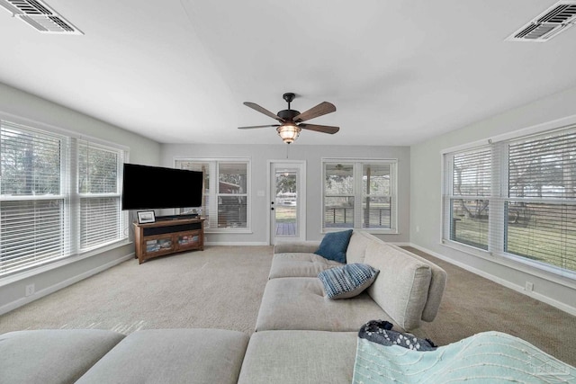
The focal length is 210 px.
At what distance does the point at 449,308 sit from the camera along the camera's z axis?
2.28 metres

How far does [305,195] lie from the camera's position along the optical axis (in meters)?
4.80

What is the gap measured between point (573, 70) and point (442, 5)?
173 centimetres

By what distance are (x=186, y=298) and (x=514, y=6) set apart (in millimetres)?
3628

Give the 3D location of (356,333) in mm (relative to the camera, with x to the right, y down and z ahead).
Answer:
(392, 804, 1200)

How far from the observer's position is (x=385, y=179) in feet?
16.2

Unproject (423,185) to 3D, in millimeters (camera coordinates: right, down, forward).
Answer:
(2832, -132, 4410)

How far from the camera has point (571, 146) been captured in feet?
7.39

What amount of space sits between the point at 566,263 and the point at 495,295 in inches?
29.3

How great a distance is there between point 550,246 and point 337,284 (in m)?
2.77

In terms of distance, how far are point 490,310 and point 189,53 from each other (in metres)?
3.81

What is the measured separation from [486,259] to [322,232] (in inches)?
107

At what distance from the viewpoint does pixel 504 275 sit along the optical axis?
9.30 ft

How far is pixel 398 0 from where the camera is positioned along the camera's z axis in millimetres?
1187

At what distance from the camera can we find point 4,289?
214cm

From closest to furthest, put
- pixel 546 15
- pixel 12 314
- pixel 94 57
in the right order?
pixel 546 15 < pixel 94 57 < pixel 12 314

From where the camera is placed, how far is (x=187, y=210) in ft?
15.5

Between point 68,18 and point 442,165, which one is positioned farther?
point 442,165

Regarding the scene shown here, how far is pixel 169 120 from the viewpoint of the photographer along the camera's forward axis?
3.25m

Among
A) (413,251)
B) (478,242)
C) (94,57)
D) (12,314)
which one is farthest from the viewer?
(413,251)

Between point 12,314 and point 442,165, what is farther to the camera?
point 442,165

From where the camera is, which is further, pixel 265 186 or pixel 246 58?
pixel 265 186

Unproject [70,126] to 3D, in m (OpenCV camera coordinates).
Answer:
(-2.89, -0.87, 2.80)
